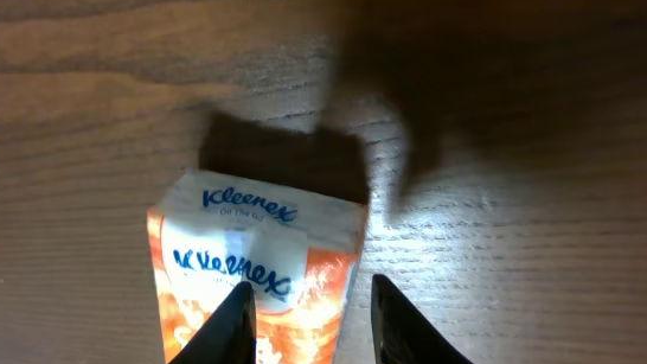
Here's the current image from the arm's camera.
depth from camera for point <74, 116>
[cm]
~11.6 cm
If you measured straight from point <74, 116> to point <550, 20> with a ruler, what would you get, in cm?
~13.0 cm
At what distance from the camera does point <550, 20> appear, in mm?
~78 mm
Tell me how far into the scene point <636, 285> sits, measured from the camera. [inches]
~4.0 in
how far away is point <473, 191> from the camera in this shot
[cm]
~9.9 cm
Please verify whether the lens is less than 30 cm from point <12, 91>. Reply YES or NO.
YES
